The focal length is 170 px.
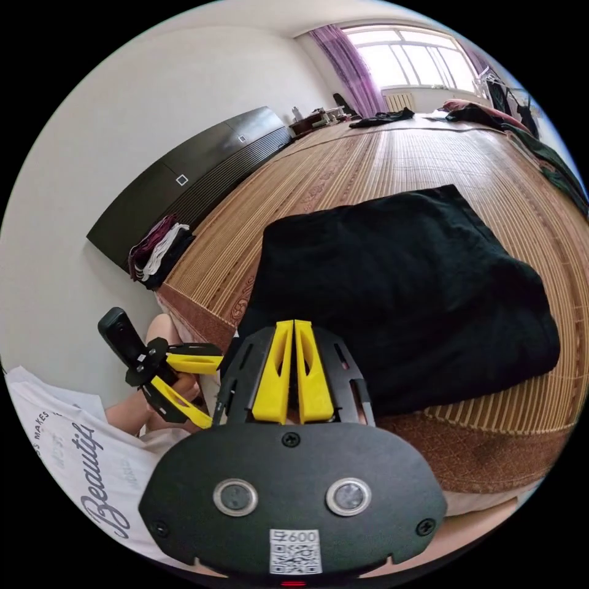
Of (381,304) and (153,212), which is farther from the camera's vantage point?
(153,212)

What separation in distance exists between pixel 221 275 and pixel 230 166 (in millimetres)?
1644

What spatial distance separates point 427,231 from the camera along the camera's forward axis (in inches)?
8.57

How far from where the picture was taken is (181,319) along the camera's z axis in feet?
1.55

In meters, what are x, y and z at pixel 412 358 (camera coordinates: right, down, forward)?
(0.133, 0.063, 0.157)

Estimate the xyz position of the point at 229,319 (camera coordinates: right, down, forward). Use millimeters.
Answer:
(-135, 40, 358)

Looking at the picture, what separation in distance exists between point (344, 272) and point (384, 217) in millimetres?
146

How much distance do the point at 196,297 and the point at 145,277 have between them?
861mm

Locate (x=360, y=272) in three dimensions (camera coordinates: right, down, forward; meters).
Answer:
(0.103, -0.042, 0.245)

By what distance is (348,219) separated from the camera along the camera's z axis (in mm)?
309

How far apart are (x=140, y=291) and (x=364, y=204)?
1.64 metres

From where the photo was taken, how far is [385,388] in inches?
6.20

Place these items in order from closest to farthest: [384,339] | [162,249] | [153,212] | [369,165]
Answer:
[384,339]
[369,165]
[162,249]
[153,212]

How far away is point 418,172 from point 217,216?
101.8 cm

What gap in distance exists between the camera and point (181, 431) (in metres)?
0.34

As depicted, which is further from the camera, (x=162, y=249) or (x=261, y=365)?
(x=162, y=249)

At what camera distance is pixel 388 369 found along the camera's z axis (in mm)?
166

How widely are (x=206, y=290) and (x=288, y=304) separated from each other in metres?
0.32

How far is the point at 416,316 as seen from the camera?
0.17 m

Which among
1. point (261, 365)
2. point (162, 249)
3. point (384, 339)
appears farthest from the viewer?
point (162, 249)

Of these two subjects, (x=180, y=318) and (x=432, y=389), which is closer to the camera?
(x=432, y=389)

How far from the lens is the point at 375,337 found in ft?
0.62

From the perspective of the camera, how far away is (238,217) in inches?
27.59
